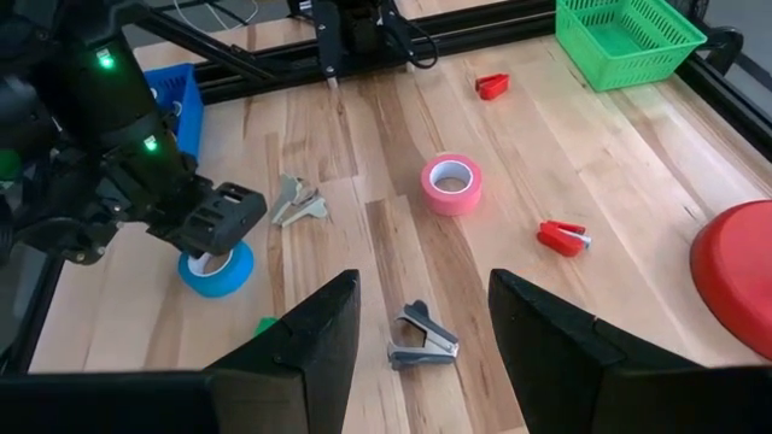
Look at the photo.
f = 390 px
1. How far do the fingertips need to slide left or right to match up with the pink tape roll at (454, 166), in centimetres?
5.2 cm right
2. The gripper must shift which way to line up with the blue tape roll at (215, 283), left or right?
Left
3. By how much should the gripper move forward to bring its tips level with the blue tape roll at (215, 283), in centimetres?
21.3 cm
4. Tell me whether the blue tape roll at (215, 283) is above or below the gripper axis in the wrist view, and how far. In centimetres, please.
12.5 cm down
5. In this picture, how far from the camera is the pink tape roll at (454, 166), in centimetres?
40.3 cm
